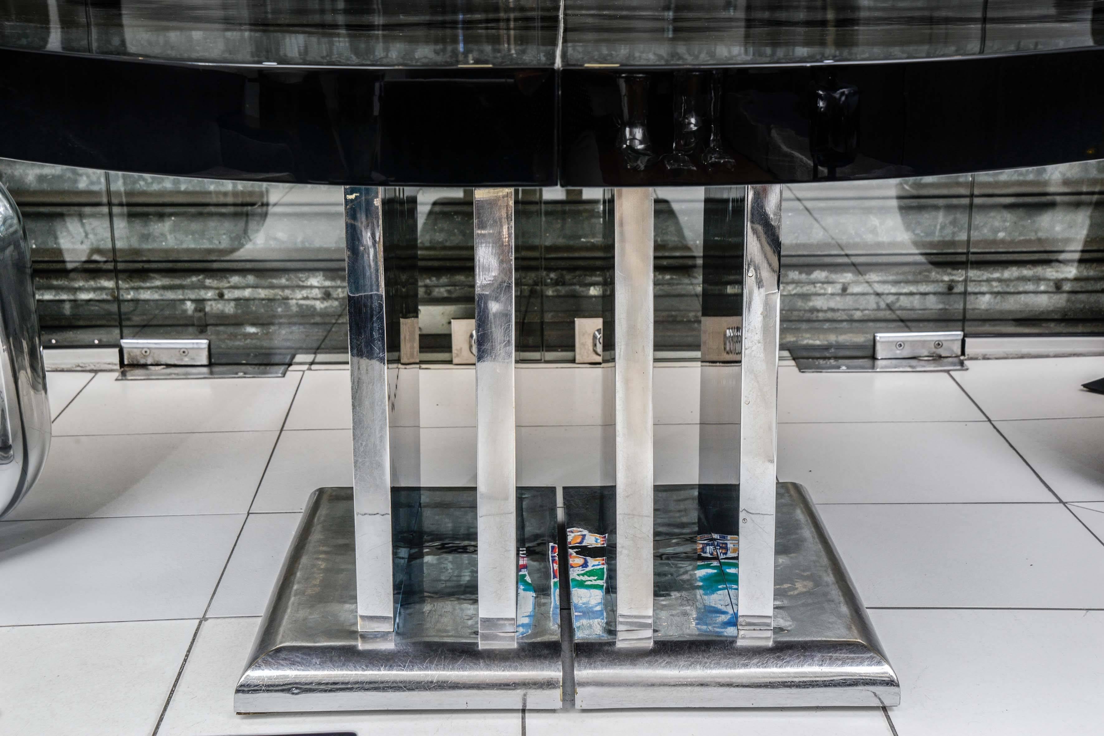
The longest side of the vertical chrome column @ [634, 411] is approximately 58 centimeters.
The span of the rectangular chrome base plate @ [532, 671] along its longest direction is 80 centimeters.
For the vertical chrome column @ [634, 411], the width is 4 centimeters.
The camera's distance to the white floor tile @ [904, 464] comes out to 285 centimeters.
